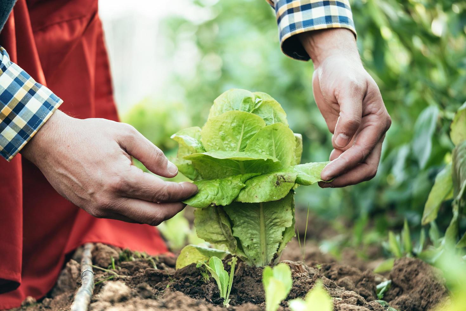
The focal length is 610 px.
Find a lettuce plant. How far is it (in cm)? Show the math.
Position in the image: (245, 175)
Opposite edges: (236, 89), (255, 265)
Size in pixels = √((255 − 236)² + (265 − 89)²) = 177 px
Physical size ≈ 18.0 cm
Depth = focal length × physical size / size in pixels = 610 × 18.0 / 177 = 62.0 cm
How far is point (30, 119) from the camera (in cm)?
57.2
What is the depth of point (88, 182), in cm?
56.2
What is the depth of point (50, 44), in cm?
77.6
